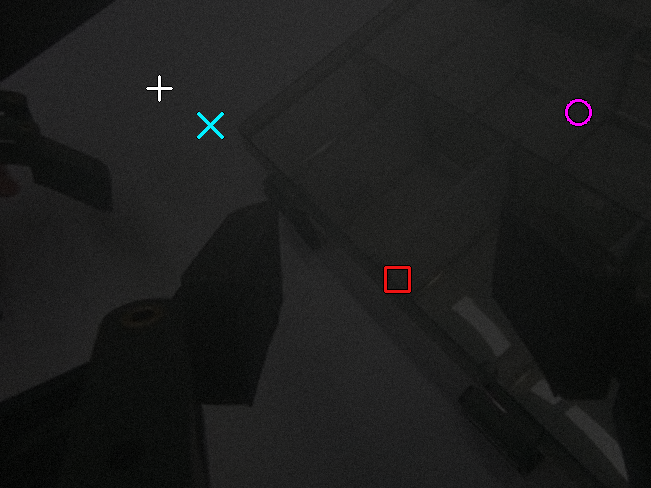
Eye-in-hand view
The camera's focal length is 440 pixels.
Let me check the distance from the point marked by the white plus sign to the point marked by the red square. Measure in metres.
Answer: 0.24 m.
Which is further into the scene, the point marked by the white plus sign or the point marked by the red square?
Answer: The point marked by the white plus sign.
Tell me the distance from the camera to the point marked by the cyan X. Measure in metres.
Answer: 0.28 m.
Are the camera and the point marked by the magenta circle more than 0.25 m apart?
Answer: No.
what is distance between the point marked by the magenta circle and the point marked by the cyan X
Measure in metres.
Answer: 0.20 m.
